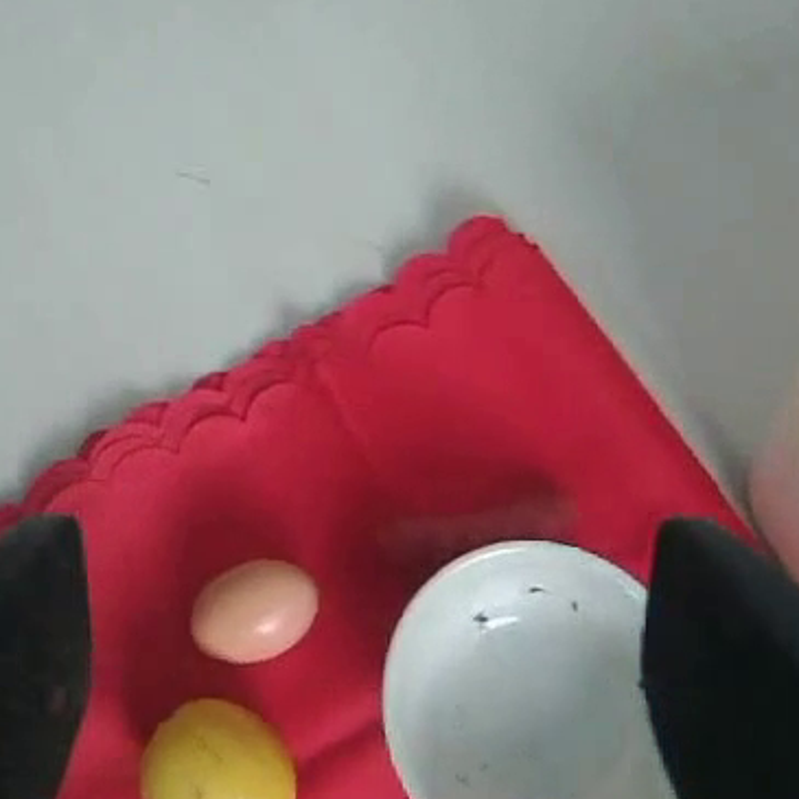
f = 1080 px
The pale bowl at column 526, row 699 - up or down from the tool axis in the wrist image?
down
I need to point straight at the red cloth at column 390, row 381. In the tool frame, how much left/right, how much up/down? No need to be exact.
right by 2 cm and down by 17 cm
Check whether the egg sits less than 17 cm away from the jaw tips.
no
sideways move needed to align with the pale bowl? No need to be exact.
right by 7 cm
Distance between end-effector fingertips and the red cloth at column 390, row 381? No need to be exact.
approx. 44 cm
